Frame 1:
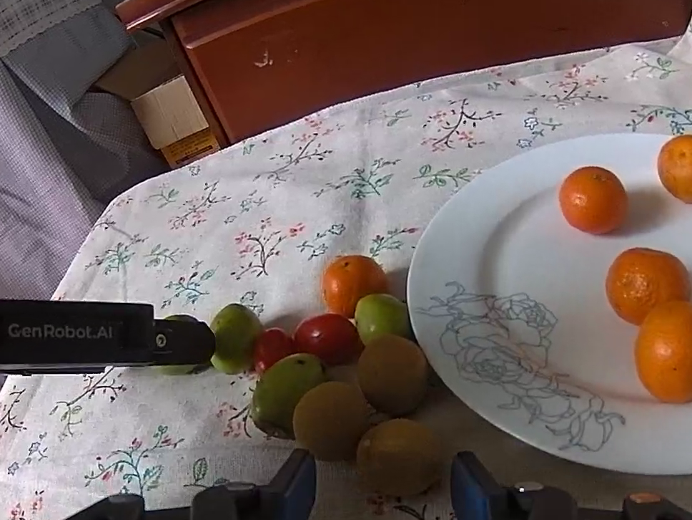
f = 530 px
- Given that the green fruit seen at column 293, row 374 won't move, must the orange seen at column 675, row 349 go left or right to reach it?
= left
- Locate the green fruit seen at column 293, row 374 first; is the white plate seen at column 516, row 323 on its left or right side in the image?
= right
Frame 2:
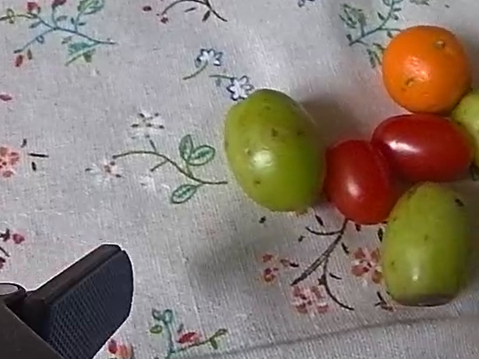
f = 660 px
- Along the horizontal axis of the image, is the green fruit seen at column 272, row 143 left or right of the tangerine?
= left
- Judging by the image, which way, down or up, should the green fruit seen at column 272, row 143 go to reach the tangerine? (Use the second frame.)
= up
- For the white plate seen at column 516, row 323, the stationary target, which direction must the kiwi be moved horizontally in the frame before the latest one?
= right
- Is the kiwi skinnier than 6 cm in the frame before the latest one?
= Yep.
